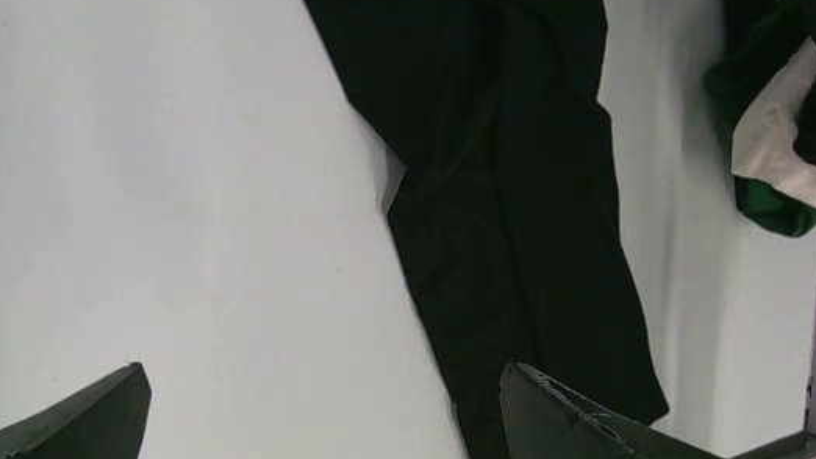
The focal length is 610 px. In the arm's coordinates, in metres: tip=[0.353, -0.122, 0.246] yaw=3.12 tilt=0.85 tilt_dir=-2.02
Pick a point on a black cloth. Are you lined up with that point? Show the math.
Black cloth: pixel (465, 32)
Going straight down, the gripper lands at: (154, 292)
Gap right in the image: about 0.211 m
Gap up in the image: about 0.171 m
Image right, in the arm's axes = (cos(yaw), sin(yaw)) = (cos(3.12), sin(3.12)) = (-1.000, 0.022)
Image up, in the arm's axes = (-sin(yaw), cos(yaw)) = (-0.022, -1.000)
Move = gap right * image right + gap up * image up = 0.211 * (-1.000, 0.022) + 0.171 * (-0.022, -1.000) = (-0.215, -0.166) m
New position = tip + move = (0.353, -0.122) + (-0.215, -0.166) = (0.138, -0.288) m
Distance to move = sqrt((-0.215)^2 + (-0.166)^2) = 0.272 m
Lined up (within 0.02 m)? 0.272 >= 0.02, so no
